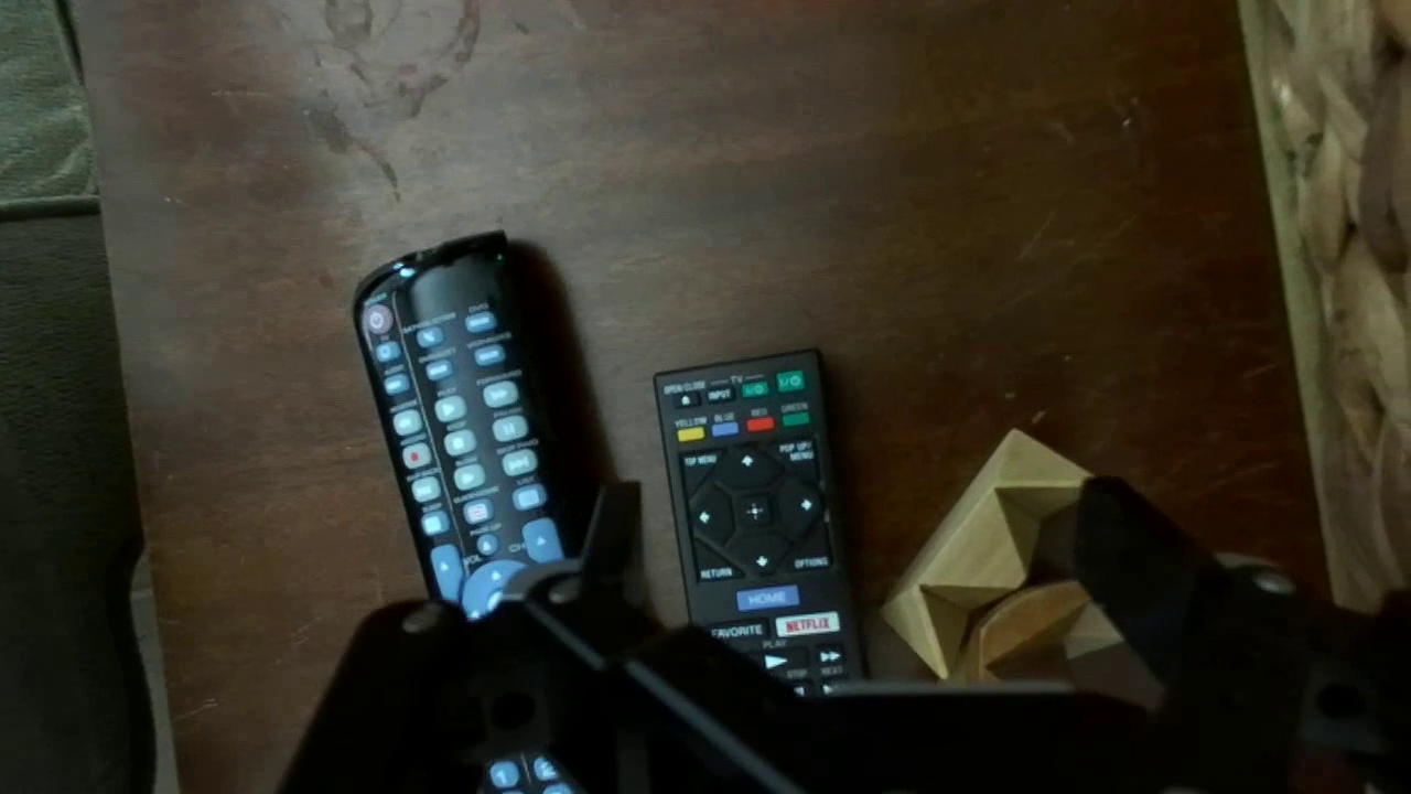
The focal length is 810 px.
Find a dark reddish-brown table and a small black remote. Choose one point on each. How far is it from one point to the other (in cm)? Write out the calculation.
Dark reddish-brown table: pixel (882, 199), depth ≈ 22.3 cm
Small black remote: pixel (750, 496), depth ≈ 21.2 cm
Difference across the image ≈ 8.9 cm
Depth difference = 22.3 - 21.2 = 1.1 cm
Straight-line distance = √(difference across the image² + depth difference²) = √(8.9² + 1.1²) = 9.0 cm
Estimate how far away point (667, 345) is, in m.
0.23
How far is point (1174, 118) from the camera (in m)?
0.21
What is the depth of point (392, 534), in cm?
25.2
